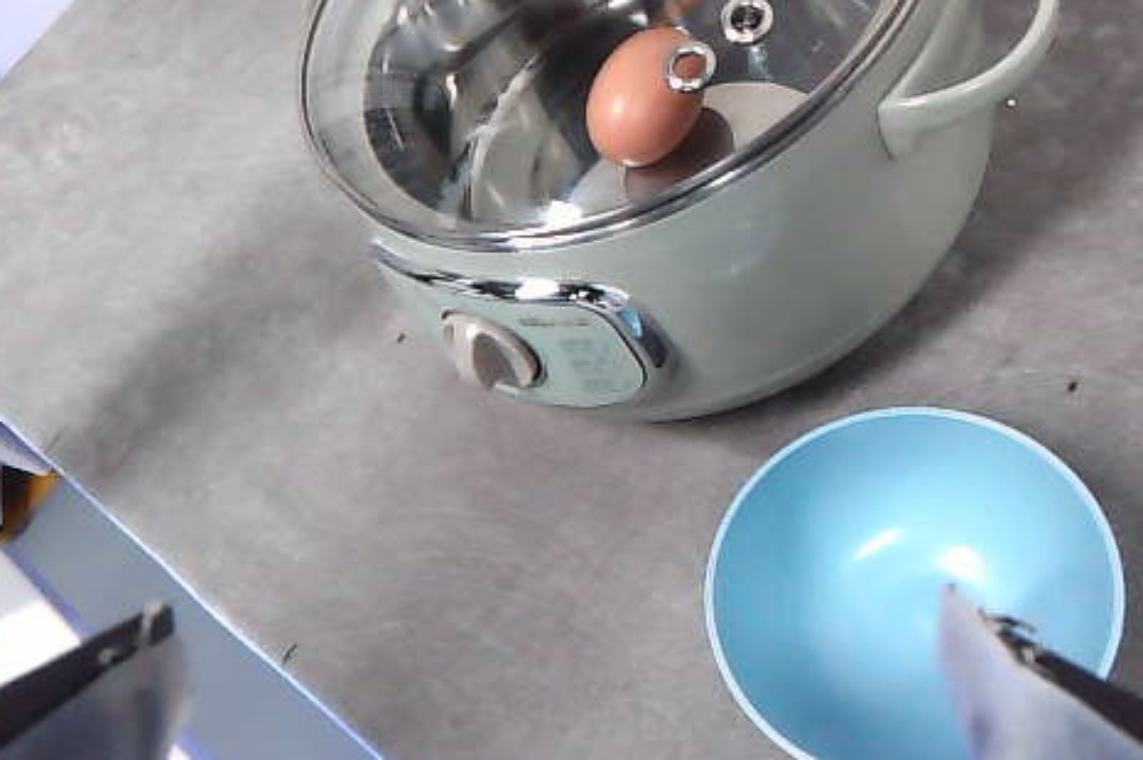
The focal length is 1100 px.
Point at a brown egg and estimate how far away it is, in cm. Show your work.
Position in the image: (646, 96)
Edges: (643, 30), (643, 165)
Size in the image = 165 − 30 = 135 px
Physical size ≈ 5.2 cm
Depth = focal length × physical size ÷ size in the image = 1100 × 5.2 ÷ 135 = 42.4 cm
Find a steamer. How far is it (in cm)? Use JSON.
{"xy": [751, 307], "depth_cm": 36.8}
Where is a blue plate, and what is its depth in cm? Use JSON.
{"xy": [800, 577], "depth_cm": 38.0}
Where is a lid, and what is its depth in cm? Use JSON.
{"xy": [484, 111], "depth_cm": 49.8}
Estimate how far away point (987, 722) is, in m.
0.122
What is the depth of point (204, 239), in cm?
63.6
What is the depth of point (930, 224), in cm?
39.1
